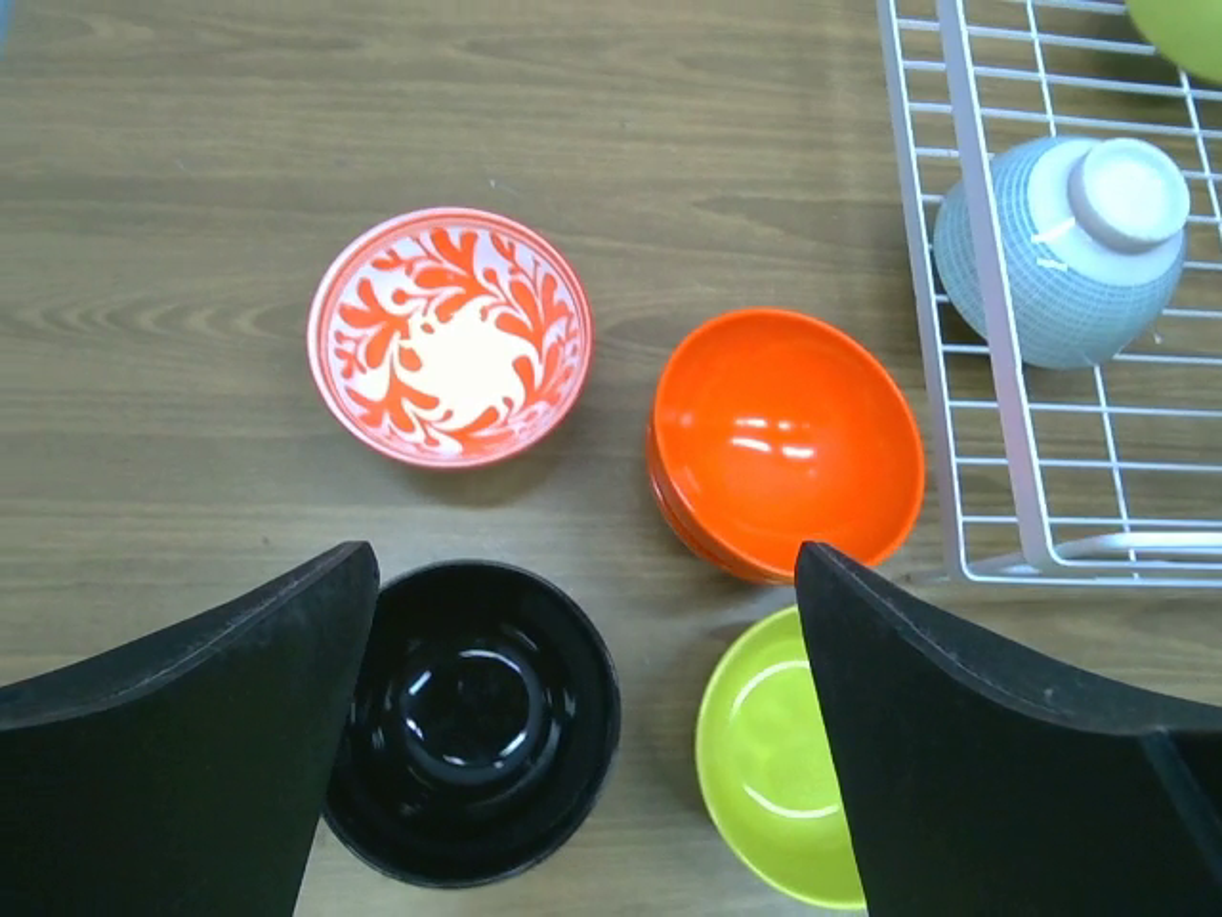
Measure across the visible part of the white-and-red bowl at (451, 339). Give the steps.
Real size ≈ 11.4 cm
Edges: (306, 339), (592, 339)
Size in the image = 592 - 306 = 286 px
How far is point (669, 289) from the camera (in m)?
0.38
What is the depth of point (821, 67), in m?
0.43
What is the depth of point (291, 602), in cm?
11.2
